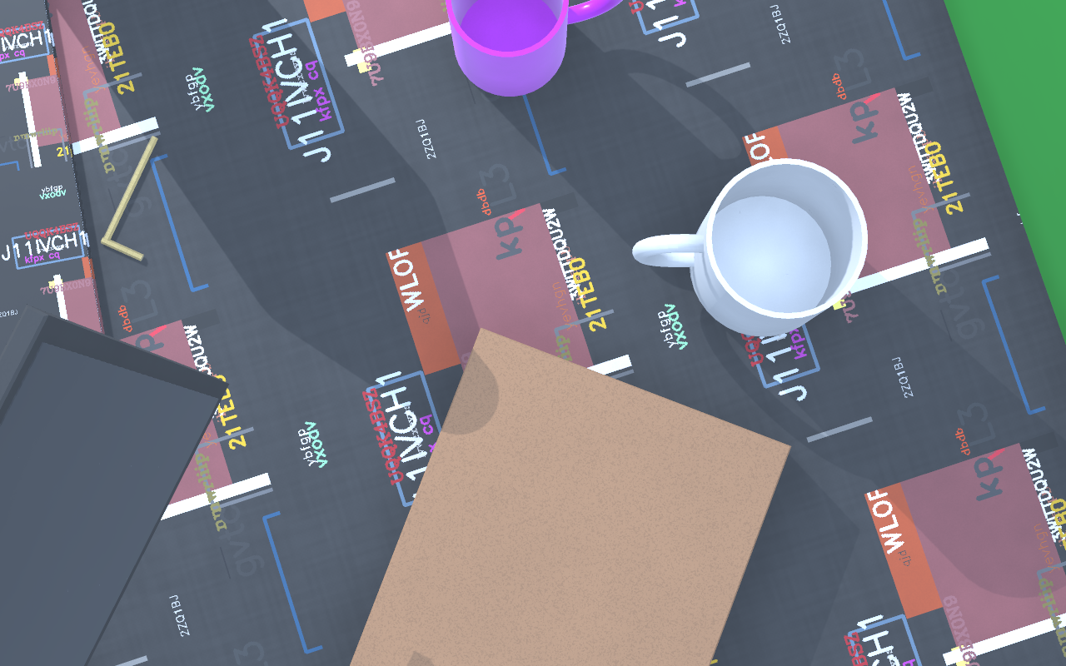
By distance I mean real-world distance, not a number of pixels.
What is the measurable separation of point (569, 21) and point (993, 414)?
339mm

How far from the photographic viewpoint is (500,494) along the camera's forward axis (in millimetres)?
1078

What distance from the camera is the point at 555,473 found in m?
1.079

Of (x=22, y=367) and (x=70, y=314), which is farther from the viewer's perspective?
(x=70, y=314)

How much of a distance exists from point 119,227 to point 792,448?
41.8 centimetres

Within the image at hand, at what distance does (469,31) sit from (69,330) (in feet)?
1.740

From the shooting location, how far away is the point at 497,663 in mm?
1070

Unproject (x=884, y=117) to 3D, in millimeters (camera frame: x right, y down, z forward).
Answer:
(210, -128, 1134)

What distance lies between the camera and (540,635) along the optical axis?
1071 mm

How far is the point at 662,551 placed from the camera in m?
1.075

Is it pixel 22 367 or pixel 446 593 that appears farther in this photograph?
pixel 446 593

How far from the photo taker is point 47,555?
773 mm

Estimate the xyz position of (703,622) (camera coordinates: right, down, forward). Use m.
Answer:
(0.096, 0.163, 1.071)

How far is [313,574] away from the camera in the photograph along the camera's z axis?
3.644 feet

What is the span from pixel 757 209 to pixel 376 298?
0.231 m

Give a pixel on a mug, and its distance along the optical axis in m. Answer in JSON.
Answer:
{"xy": [770, 247], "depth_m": 1.123}

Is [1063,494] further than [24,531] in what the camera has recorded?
Yes

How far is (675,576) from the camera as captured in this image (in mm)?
1074
